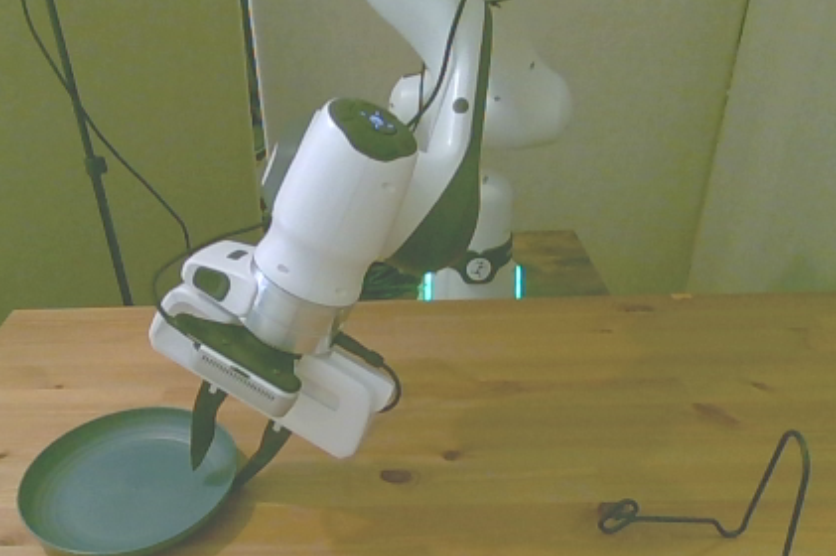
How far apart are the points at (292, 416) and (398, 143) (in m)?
0.234
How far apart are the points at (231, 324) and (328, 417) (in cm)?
10.7
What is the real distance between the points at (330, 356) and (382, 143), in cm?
17.3
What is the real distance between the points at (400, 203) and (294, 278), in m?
0.092
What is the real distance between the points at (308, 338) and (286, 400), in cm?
7.0
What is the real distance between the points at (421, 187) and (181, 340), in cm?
23.2
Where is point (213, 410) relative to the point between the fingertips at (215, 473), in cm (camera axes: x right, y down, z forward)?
0.5, -6.0, -3.6
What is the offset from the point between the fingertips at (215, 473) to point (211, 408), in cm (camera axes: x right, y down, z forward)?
0.4, -6.2, -4.1
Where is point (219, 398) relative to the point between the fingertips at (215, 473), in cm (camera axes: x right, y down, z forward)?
1.1, -7.1, -4.0
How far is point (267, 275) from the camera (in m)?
0.560
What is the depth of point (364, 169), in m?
0.511
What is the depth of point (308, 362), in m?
0.603
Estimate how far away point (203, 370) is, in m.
0.638
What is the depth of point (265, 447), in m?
0.658
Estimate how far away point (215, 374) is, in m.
0.635
